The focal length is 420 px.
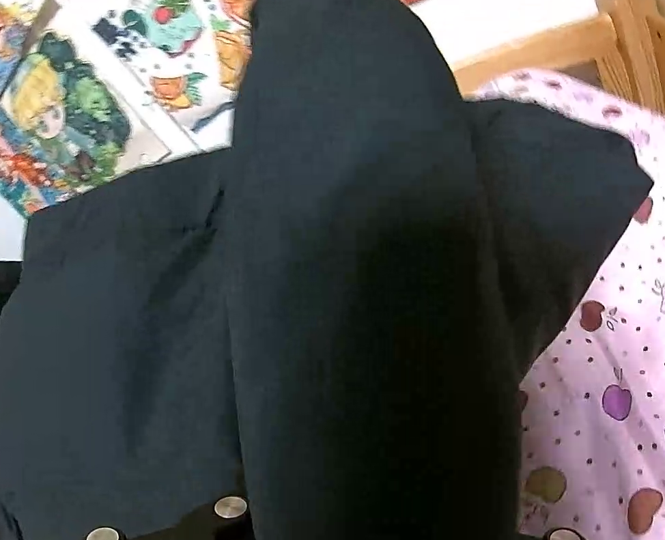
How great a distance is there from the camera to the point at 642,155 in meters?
0.227

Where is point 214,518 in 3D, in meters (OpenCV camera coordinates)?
(-0.024, 0.049, 0.071)

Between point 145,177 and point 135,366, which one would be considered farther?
point 145,177

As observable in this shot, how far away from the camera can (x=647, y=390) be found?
5.78 inches

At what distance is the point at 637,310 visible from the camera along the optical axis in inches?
6.86

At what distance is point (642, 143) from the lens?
233 mm

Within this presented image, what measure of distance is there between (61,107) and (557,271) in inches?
33.39

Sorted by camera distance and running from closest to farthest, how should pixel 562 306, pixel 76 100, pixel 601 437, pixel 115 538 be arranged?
pixel 115 538, pixel 562 306, pixel 601 437, pixel 76 100

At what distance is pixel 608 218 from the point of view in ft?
0.405

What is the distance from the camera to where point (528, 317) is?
0.379 feet

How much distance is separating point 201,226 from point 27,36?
29.60 inches

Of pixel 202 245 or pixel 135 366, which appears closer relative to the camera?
pixel 135 366

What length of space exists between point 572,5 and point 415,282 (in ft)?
2.016

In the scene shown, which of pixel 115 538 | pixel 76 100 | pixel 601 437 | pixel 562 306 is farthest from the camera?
pixel 76 100

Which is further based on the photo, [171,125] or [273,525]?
[171,125]

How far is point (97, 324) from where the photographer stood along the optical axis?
0.141m

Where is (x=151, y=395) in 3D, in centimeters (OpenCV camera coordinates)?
(-6.2, 4.2, 13.0)

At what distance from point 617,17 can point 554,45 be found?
0.340 ft

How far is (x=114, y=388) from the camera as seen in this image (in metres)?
0.131

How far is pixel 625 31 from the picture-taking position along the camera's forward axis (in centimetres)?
37.5

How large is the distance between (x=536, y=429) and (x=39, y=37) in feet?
2.889

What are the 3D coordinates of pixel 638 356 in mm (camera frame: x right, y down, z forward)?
(147, 36, 160)
